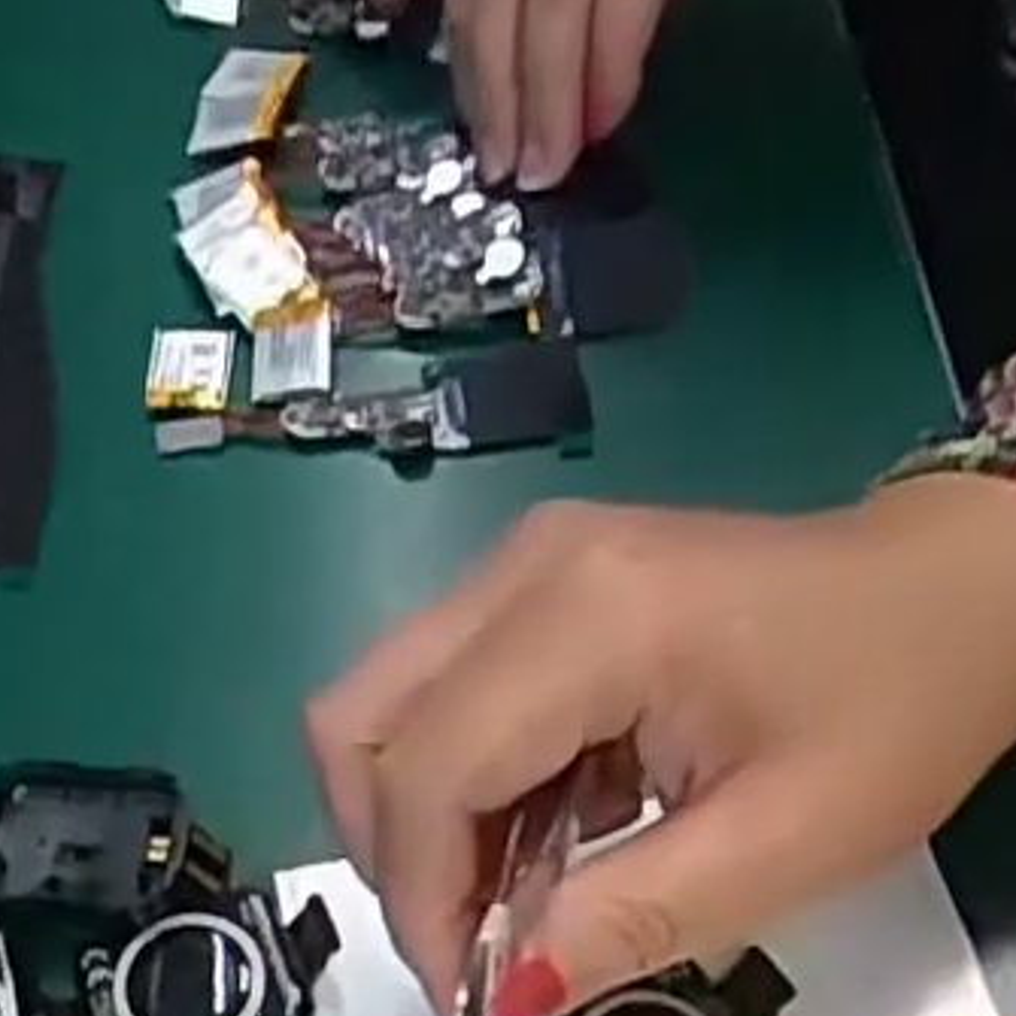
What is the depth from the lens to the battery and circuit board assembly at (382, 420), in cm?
42.9
